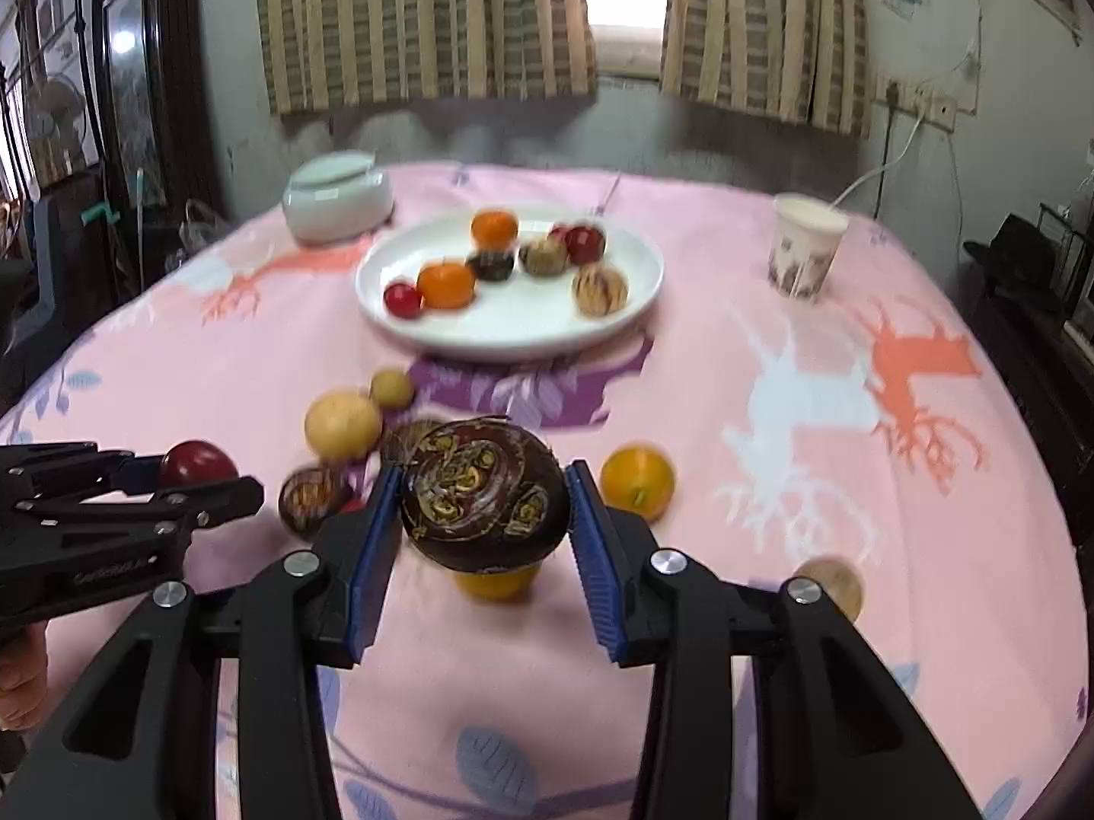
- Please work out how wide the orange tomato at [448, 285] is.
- about 4.5 centimetres
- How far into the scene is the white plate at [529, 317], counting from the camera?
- about 36.0 centimetres
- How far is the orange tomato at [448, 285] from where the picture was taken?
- about 35.6 centimetres
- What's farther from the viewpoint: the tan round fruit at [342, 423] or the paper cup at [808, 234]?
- the paper cup
